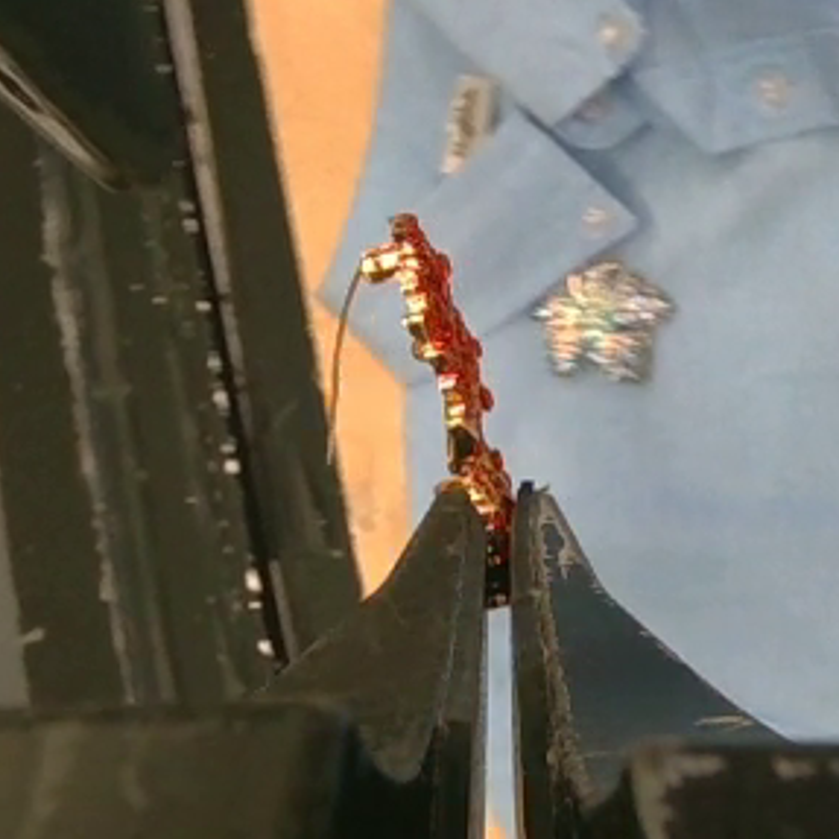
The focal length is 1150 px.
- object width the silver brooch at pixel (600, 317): 35 millimeters
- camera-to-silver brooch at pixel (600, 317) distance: 357 millimeters
